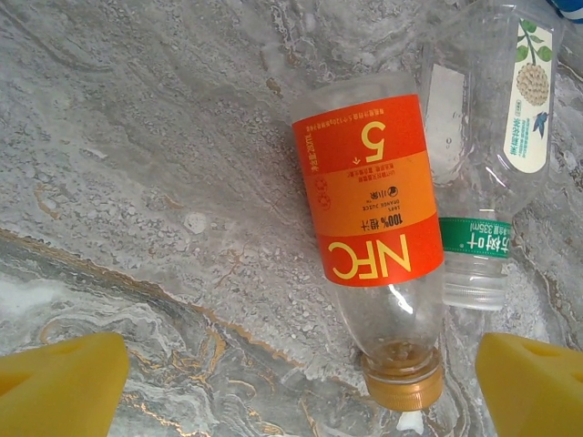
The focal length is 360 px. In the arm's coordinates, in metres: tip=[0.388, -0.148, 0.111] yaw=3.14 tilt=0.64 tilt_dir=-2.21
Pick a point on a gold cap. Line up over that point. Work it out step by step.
Gold cap: pixel (401, 391)
Going straight down, the gripper lands at: (225, 298)
Gap right in the picture ~ 0.077 m
Gap up in the picture ~ -0.044 m
Picture right, in the arm's axes = (cos(yaw), sin(yaw)) = (cos(3.14), sin(3.14)) = (-1.000, 0.002)
Picture up, in the arm's axes = (-sin(yaw), cos(yaw)) = (-0.002, -1.000)
Move = gap right * picture right + gap up * picture up = 0.077 * (-1.000, 0.002) + (-0.044) * (-0.002, -1.000) = (-0.077, 0.044) m
New position = tip + move = (0.388, -0.148) + (-0.077, 0.044) = (0.311, -0.104) m
Length of the move = sqrt((-0.077)**2 + 0.044**2) = 0.089 m
Lined up already (within 0.02 m)? 0.089 >= 0.02, so no
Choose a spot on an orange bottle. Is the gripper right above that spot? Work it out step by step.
Orange bottle: pixel (373, 191)
Going straight down, the gripper lands at: (225, 298)
Gap right in the picture ~ 0.047 m
Gap up in the picture ~ 0.049 m
Picture right, in the arm's axes = (cos(yaw), sin(yaw)) = (cos(3.14), sin(3.14)) = (-1.000, 0.002)
Picture up, in the arm's axes = (-sin(yaw), cos(yaw)) = (-0.002, -1.000)
Move = gap right * picture right + gap up * picture up = 0.047 * (-1.000, 0.002) + 0.049 * (-0.002, -1.000) = (-0.047, -0.049) m
New position = tip + move = (0.388, -0.148) + (-0.047, -0.049) = (0.341, -0.197) m
Length of the move = sqrt((-0.047)**2 + (-0.049)**2) = 0.068 m
Lined up (within 0.02 m)? 0.068 >= 0.02, so no
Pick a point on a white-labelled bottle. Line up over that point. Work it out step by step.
White-labelled bottle: pixel (492, 155)
Going straight down, the gripper lands at: (225, 298)
Gap right in the picture ~ 0.121 m
Gap up in the picture ~ 0.071 m
Picture right, in the arm's axes = (cos(yaw), sin(yaw)) = (cos(3.14), sin(3.14)) = (-1.000, 0.002)
Picture up, in the arm's axes = (-sin(yaw), cos(yaw)) = (-0.002, -1.000)
Move = gap right * picture right + gap up * picture up = 0.121 * (-1.000, 0.002) + 0.071 * (-0.002, -1.000) = (-0.121, -0.071) m
New position = tip + move = (0.388, -0.148) + (-0.121, -0.071) = (0.267, -0.219) m
Length of the move = sqrt((-0.121)**2 + (-0.071)**2) = 0.140 m
Lined up already (within 0.02 m)? 0.140 >= 0.02, so no
